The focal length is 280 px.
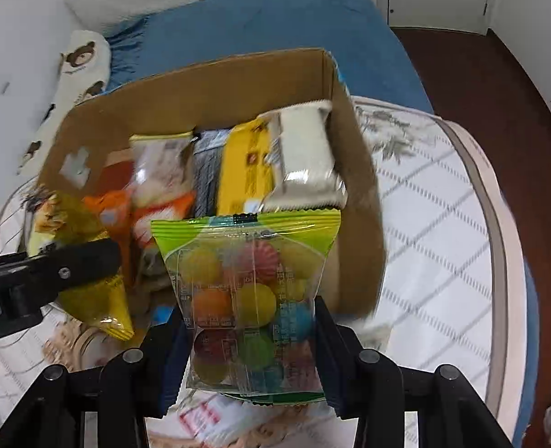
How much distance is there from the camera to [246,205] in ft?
0.86

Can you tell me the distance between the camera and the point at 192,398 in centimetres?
25.8

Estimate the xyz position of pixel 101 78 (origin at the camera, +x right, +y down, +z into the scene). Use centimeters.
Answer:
(-72.6, -63.2, 91.0)

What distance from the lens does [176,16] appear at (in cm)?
99.2

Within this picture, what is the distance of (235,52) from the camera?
0.83 metres

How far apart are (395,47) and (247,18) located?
1.875ft

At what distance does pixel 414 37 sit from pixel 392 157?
1598 mm

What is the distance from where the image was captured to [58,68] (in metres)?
0.89

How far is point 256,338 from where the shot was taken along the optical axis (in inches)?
4.20

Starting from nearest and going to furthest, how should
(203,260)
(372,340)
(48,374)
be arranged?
(48,374)
(203,260)
(372,340)

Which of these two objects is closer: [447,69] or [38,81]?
[38,81]

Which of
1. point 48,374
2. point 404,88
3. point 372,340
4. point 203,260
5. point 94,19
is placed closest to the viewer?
point 48,374

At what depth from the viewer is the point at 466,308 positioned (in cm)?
23.2

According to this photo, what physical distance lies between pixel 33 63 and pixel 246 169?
131.2 cm

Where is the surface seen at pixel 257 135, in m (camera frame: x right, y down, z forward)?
(-0.019, -0.096, 0.294)

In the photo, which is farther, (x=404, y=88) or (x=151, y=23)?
(x=151, y=23)

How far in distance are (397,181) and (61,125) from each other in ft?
1.33

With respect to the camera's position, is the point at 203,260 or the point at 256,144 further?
the point at 256,144

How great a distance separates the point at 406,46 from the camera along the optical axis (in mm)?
1253

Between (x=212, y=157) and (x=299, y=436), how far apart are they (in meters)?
0.32

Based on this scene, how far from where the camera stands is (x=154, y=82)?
0.26 metres

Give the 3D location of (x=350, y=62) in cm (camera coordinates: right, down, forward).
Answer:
(23.9, -48.7, 73.4)

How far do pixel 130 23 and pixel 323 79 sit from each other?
55.83 inches
